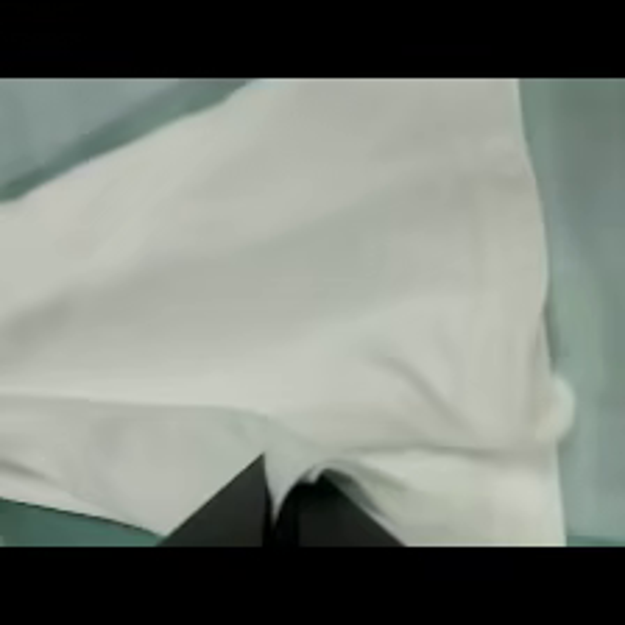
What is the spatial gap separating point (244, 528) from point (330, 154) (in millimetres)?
154

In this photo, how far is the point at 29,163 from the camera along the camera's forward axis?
13.85 inches

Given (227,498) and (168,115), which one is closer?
(227,498)

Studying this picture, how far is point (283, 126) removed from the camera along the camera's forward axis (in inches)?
9.75

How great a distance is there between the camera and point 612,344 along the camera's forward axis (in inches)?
7.75

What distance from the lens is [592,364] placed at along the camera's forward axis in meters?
0.202

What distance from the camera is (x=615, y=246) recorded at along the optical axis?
18.7 cm

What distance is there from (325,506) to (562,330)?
0.106 metres

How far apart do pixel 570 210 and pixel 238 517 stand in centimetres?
13.5

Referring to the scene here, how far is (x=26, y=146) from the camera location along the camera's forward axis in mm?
349

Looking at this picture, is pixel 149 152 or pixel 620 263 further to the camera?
pixel 149 152

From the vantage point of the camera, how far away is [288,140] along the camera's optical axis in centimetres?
24.9

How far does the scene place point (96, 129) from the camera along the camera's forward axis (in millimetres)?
316

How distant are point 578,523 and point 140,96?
0.819 feet

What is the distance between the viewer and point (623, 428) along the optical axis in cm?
20.3

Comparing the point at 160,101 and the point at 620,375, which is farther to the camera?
the point at 160,101

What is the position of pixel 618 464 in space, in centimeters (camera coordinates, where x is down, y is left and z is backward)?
(3.8, -11.2, -20.7)

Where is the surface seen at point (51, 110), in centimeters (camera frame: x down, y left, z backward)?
(-12.2, 11.3, -32.9)

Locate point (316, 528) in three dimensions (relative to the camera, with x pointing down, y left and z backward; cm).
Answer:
(4.0, -1.0, -14.1)
